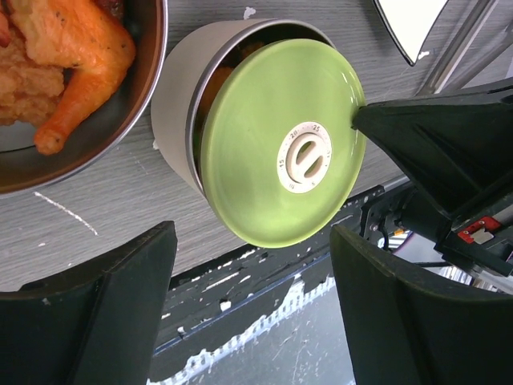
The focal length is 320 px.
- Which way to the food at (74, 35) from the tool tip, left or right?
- Left
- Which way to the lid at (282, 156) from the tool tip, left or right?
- Right
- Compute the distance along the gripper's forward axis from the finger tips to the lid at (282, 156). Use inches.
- 1.8 in
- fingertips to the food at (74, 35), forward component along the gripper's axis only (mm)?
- 46 mm
